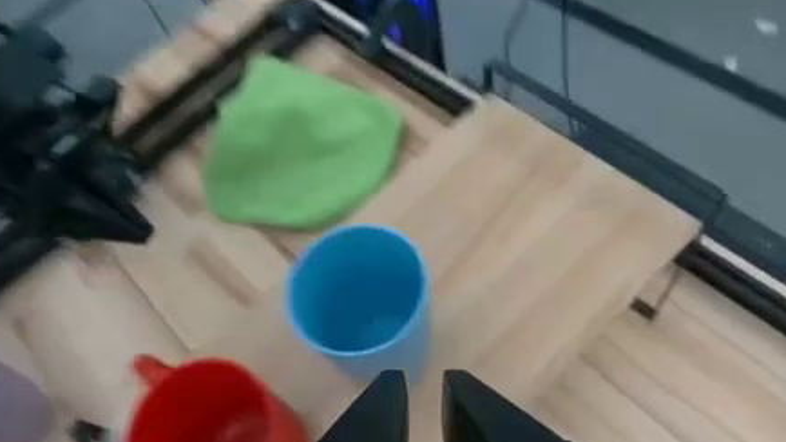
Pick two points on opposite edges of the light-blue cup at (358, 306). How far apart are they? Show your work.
Physical size ≈ 8.6 cm
Opposite edges: (358, 225), (358, 381)
Size in the image = 381 - 225 = 156 px
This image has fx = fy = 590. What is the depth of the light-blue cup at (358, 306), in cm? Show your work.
Distance = focal length × physical size / size in the image = 590 × 8.6 / 156 = 32.5 cm
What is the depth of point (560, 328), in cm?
39.0
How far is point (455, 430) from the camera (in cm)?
9.4
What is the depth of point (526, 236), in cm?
42.7
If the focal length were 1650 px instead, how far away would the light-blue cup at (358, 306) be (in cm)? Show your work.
Distance = focal length × physical size / size in the image = 1650 × 8.6 / 156 = 91.0 cm
